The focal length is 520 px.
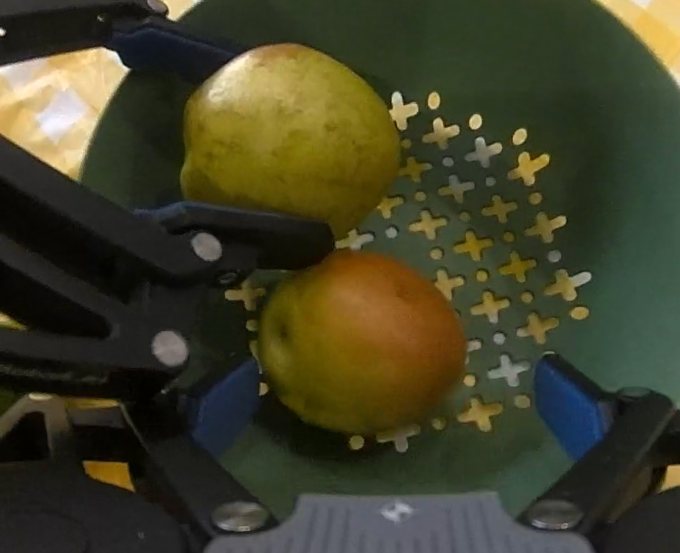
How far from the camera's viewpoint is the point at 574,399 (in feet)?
0.342

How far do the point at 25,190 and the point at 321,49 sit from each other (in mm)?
143

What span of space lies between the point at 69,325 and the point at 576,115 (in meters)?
0.179

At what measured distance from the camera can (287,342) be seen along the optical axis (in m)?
0.143

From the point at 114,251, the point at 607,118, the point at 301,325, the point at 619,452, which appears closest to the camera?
the point at 619,452

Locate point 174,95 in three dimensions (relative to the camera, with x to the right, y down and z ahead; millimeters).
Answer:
(-59, -62, 174)

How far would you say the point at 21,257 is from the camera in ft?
0.271

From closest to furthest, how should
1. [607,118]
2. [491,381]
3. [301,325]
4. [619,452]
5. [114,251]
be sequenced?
1. [619,452]
2. [114,251]
3. [301,325]
4. [607,118]
5. [491,381]

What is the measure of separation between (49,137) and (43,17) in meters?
0.161

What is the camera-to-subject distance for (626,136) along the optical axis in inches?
6.37

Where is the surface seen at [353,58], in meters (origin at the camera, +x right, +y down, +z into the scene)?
(0.004, -0.088, 0.205)

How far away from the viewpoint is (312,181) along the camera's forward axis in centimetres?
14.4

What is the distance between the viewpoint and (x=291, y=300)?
146mm

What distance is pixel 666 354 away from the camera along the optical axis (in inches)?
5.02

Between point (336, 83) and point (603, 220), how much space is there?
112 millimetres

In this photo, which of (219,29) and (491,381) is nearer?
(219,29)

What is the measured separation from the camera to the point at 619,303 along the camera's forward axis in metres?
0.163

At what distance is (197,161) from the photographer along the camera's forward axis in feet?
0.479

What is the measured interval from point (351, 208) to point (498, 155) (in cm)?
10.0

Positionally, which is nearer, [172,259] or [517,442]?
[172,259]

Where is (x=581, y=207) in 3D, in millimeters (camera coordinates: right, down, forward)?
(95, -26, 193)

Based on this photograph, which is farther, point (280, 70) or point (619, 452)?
point (280, 70)

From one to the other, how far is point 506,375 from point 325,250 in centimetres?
9.7
